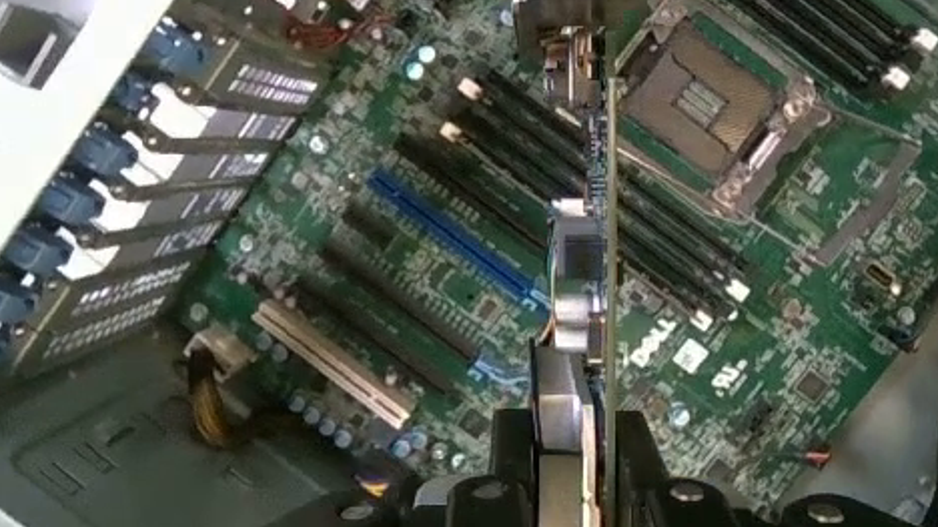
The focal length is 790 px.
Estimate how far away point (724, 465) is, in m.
0.36
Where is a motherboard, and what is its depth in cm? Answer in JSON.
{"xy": [824, 157], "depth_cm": 35.4}
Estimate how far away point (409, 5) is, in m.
0.36
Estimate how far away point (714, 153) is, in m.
0.35
